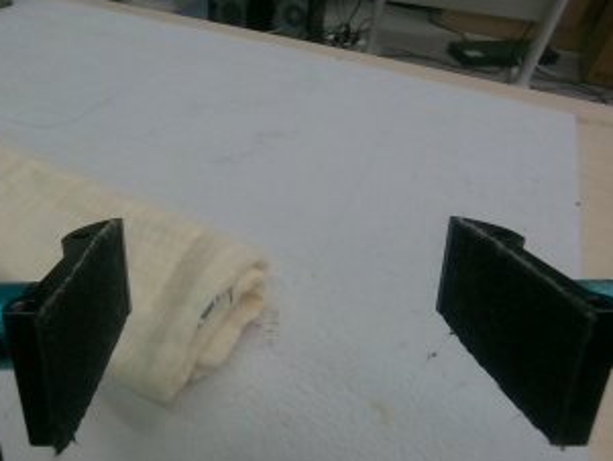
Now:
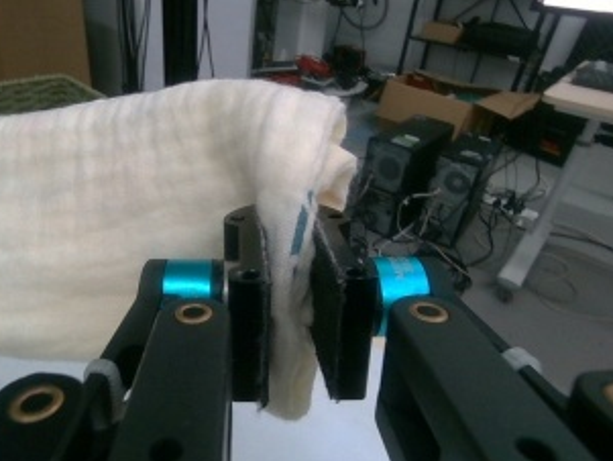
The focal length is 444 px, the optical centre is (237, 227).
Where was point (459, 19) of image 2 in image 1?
out of view
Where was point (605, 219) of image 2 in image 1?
[423, 37]
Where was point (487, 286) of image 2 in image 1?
hidden
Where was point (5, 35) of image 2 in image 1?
out of view
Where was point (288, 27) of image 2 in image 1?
out of view
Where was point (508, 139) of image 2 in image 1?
out of view
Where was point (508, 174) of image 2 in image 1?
[343, 14]
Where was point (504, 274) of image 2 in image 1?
hidden
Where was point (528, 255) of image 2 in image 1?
hidden
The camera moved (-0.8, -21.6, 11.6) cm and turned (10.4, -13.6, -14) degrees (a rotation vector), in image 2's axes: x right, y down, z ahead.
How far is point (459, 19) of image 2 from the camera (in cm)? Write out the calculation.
Match in image 1: out of view, so can't triangulate
Depth by eye ≈ 282.7 cm
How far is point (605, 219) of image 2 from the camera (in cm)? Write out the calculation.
Match in image 1: (423, 37)
Lens distortion: small
Corrected for the turn = (423, 37) rotated by (-10.4, 13.6, 14) degrees = (585, 173)
Disparity in y = 173 − 219 = -46 px
Pixels from centre = 173 − 227 = -54 px
Depth = (focal length × move down − pixels from centre × move ahead) / disparity = (444 × (-21.6) − (-54) × 11.6) / (-46) = (-9590.4 − (-626.4)) / (-46) = -8964 / (-46) = 194.9 cm
